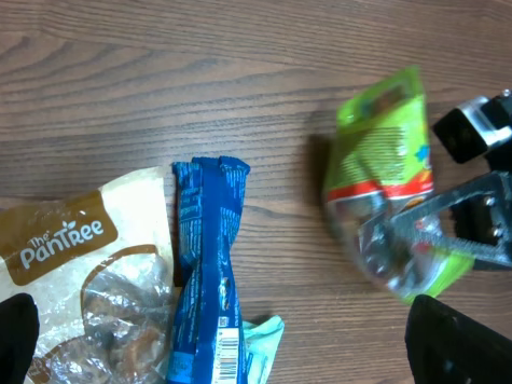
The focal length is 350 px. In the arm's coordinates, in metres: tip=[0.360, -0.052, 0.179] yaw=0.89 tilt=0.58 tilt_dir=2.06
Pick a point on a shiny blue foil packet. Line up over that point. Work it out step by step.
Shiny blue foil packet: pixel (209, 353)
Spot straight below the gripper: (159, 254)
Error right in the picture ≈ 0.030 m
Error up in the picture ≈ -0.059 m
Picture right, in the arm's axes = (cos(yaw), sin(yaw)) = (cos(0.89), sin(0.89)) = (0.629, 0.777)
Picture up, in the arm's axes = (-sin(yaw), cos(yaw)) = (-0.777, 0.629)
Move = error right × picture right + error up × picture up = 0.030 × (0.629, 0.777) + (-0.059) × (-0.777, 0.629) = (0.065, -0.014) m
Goal = tip + move = (0.360, -0.052) + (0.065, -0.014) = (0.425, -0.066) m
Length of the move = √(0.065² + (-0.014)²) = 0.066 m
Lined up before moving (within 0.02 m)? 0.066 ≥ 0.02, so no
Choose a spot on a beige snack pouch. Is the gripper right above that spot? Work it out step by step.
Beige snack pouch: pixel (78, 250)
Spot straight below the gripper: (159, 254)
Error right in the picture ≈ -0.054 m
Error up in the picture ≈ 0.004 m
Picture right, in the arm's axes = (cos(yaw), sin(yaw)) = (cos(0.89), sin(0.89)) = (0.629, 0.777)
Picture up, in the arm's axes = (-sin(yaw), cos(yaw)) = (-0.777, 0.629)
Move = error right × picture right + error up × picture up = -0.054 × (0.629, 0.777) + 0.004 × (-0.777, 0.629) = (-0.037, -0.039) m
Goal = tip + move = (0.360, -0.052) + (-0.037, -0.039) = (0.323, -0.091) m
Length of the move = √((-0.037)² + (-0.039)²) = 0.054 m
Lined up (within 0.02 m)? 0.054 ≥ 0.02, so no
